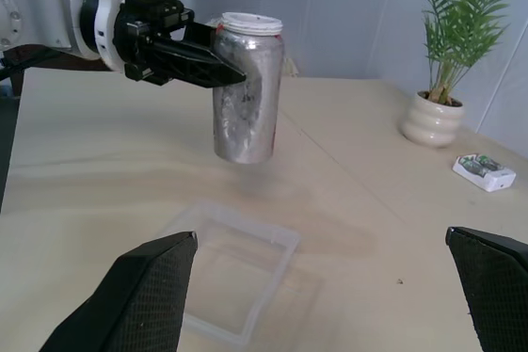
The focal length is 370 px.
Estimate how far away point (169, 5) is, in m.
0.300
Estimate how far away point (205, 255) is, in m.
0.335
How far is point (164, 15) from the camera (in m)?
0.295
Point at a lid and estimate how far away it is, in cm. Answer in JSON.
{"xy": [239, 23], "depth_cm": 27.7}
